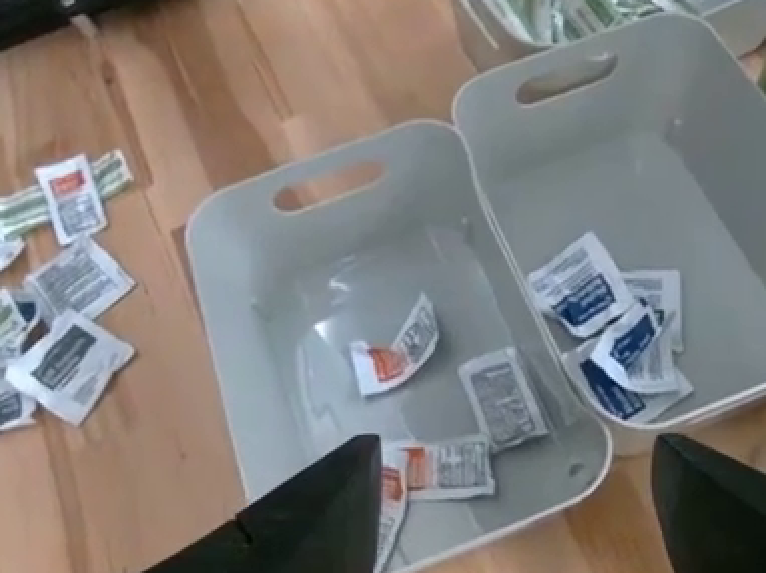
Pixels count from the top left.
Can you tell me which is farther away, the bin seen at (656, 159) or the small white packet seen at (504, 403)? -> bin
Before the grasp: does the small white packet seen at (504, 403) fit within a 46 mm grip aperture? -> yes
